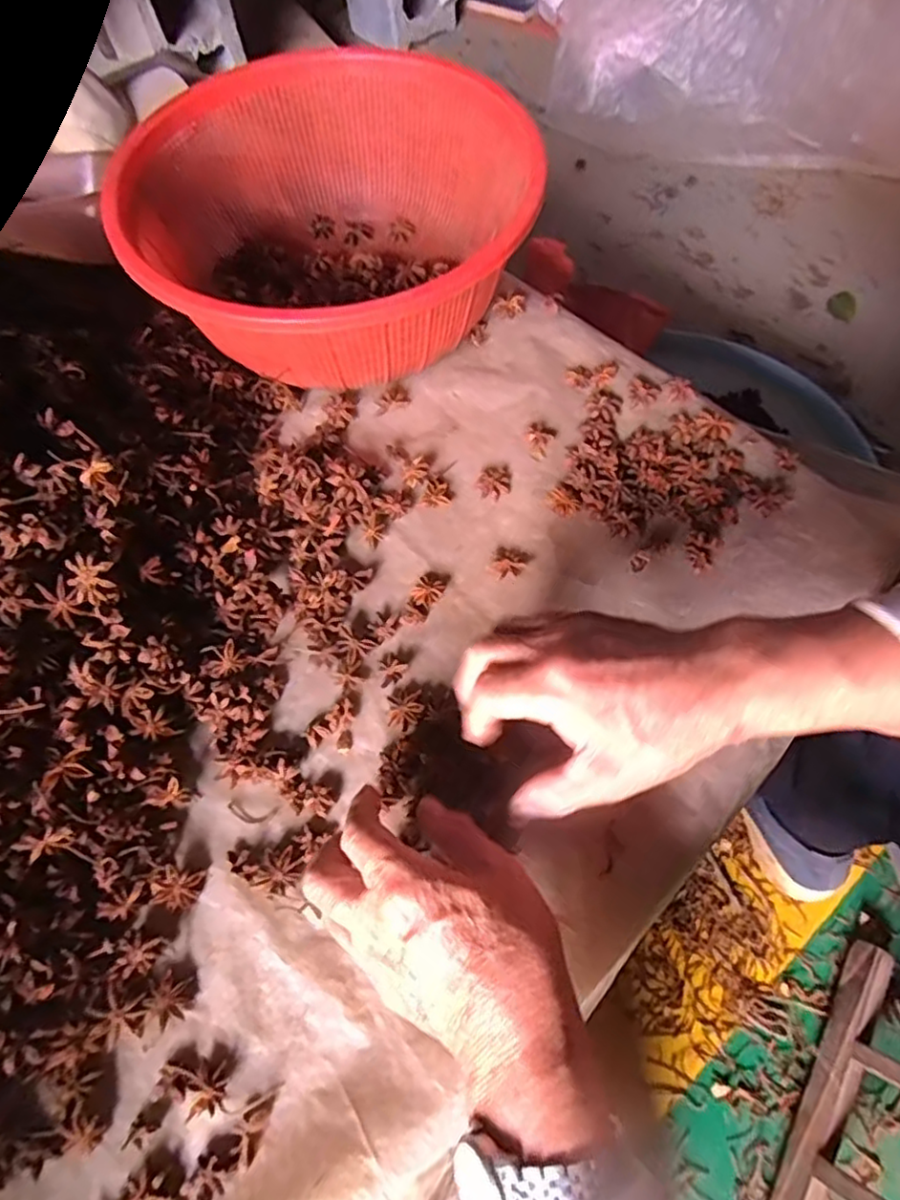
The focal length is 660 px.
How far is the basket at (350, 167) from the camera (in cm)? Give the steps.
Edge pixels: (99, 197), (544, 197)
Real size ≈ 38.3 cm
Apparent size = 544 − 99 = 445 px
Depth = focal length × real size / apparent size = 660 × 38.3 / 445 = 56.8 cm
